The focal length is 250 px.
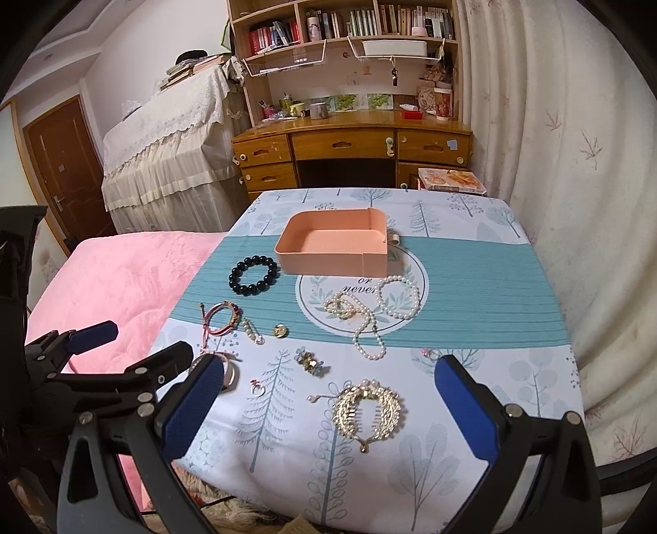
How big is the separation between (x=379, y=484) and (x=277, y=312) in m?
0.27

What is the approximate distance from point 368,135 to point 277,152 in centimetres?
45.9

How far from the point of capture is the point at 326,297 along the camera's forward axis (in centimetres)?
37.1

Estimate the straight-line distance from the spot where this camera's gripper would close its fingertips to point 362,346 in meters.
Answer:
0.19

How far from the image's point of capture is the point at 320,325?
337 millimetres

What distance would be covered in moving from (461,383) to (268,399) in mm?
246

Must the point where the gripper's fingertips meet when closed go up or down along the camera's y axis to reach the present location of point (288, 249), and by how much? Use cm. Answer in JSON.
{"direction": "up", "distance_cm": 9.5}

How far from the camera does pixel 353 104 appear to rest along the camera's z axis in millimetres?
1287

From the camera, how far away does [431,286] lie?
357 mm

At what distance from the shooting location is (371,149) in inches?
39.89

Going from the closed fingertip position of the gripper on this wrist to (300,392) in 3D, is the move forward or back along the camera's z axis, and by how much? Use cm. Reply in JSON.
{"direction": "forward", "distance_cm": 14.5}

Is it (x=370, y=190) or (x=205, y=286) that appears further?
(x=370, y=190)

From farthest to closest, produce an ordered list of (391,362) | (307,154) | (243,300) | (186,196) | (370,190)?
(186,196), (307,154), (370,190), (243,300), (391,362)

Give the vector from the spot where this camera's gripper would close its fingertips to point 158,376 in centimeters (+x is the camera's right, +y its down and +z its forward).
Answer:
(-9.1, 1.3, -2.6)

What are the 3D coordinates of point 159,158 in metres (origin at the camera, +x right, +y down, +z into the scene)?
(-1.075, -0.784, 1.172)

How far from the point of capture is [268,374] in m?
0.29

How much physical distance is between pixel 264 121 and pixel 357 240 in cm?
129.1

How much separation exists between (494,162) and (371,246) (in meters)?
0.76

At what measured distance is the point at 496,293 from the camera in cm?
32.6

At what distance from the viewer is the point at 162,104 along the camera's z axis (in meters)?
1.06

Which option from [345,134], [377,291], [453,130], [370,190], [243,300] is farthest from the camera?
[345,134]

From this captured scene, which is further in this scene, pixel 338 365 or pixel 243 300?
pixel 243 300

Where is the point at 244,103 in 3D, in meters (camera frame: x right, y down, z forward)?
(-0.516, -1.083, 1.171)

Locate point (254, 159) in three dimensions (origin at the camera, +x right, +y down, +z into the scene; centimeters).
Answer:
(-39.3, -64.9, 116.9)

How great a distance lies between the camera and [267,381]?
288 millimetres

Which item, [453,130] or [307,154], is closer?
[453,130]

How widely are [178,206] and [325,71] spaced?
1281 millimetres
